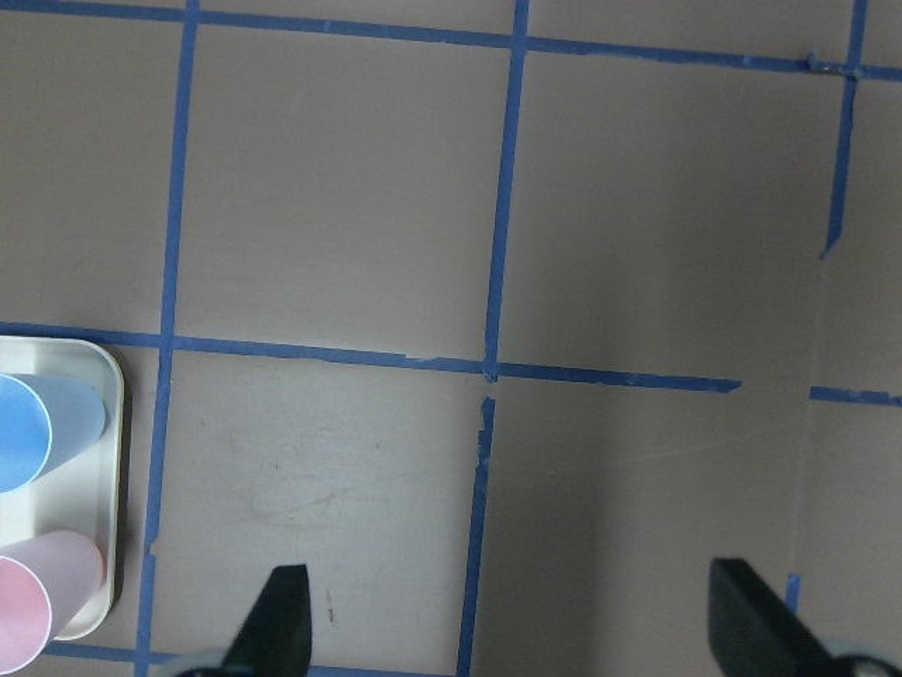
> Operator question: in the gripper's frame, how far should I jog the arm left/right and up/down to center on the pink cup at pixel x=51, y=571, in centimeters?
28cm left, then 12cm down
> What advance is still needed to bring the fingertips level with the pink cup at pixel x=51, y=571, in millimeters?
247mm
